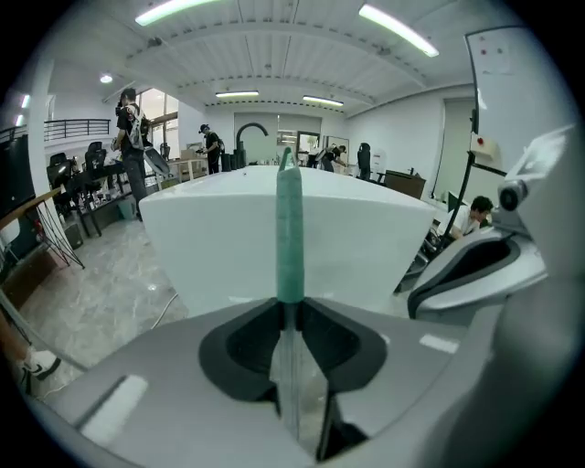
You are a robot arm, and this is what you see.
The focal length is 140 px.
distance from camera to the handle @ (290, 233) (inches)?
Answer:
3.9
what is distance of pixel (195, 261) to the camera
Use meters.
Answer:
0.207
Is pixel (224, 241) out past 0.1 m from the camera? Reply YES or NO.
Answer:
YES
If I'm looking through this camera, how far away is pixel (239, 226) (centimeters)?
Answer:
18.5
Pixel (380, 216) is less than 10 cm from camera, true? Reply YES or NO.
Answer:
NO
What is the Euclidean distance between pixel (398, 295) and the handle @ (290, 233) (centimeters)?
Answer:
84.7
